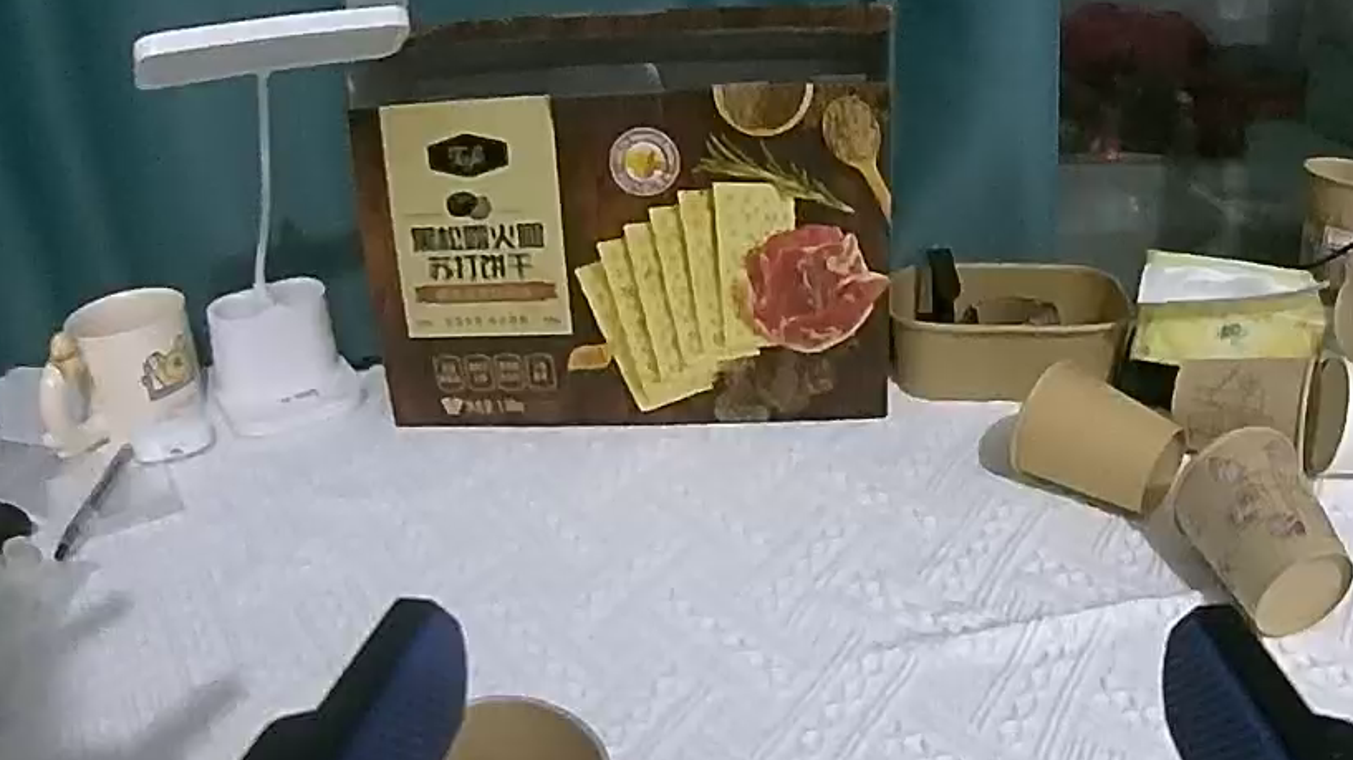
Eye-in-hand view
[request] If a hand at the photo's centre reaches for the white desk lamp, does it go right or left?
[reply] left
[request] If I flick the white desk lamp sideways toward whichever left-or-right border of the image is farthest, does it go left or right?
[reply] right
